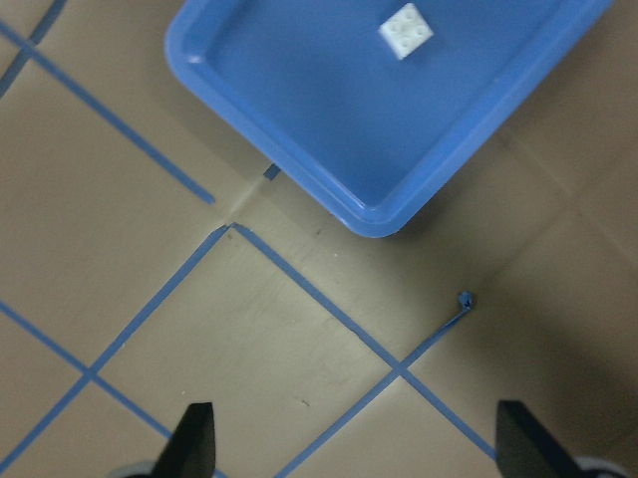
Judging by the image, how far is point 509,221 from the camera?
466 mm

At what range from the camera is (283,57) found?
0.412 metres

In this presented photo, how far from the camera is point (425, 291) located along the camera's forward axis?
1.612ft

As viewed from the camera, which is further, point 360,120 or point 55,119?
point 55,119

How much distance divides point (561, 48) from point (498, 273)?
0.721ft

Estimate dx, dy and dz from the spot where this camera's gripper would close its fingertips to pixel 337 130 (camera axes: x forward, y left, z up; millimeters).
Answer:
(264, -1, 158)

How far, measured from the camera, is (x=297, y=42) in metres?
0.409

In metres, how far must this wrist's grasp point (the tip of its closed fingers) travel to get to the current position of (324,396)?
0.384

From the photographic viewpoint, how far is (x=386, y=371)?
0.510 m

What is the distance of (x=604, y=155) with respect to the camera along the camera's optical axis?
446mm

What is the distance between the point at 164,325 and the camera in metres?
0.510

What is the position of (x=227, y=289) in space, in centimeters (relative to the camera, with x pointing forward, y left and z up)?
(49.8, 10.3, -5.5)

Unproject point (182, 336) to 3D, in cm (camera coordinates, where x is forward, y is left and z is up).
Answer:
(51.4, 15.6, -10.8)

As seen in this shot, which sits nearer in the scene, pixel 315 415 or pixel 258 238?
pixel 258 238

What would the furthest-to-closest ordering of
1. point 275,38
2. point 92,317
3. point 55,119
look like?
point 92,317
point 55,119
point 275,38

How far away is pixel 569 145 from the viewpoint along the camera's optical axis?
1.456ft

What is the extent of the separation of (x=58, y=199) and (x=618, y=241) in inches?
22.89

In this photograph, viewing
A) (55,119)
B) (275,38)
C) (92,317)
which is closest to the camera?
(275,38)

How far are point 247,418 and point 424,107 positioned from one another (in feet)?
1.293

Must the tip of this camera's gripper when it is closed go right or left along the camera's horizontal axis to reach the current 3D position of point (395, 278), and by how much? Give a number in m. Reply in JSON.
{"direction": "right", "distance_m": 0.065}

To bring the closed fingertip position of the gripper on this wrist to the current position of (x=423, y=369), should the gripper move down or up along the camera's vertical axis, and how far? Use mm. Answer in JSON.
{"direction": "down", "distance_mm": 86}

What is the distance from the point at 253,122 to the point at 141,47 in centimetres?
14.0

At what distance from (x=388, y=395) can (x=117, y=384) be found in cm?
31.0

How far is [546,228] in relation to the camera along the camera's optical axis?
467mm

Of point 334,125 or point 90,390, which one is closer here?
point 334,125

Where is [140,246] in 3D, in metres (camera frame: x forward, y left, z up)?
(0.494, 0.196, -0.008)

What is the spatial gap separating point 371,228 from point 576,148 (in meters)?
0.223
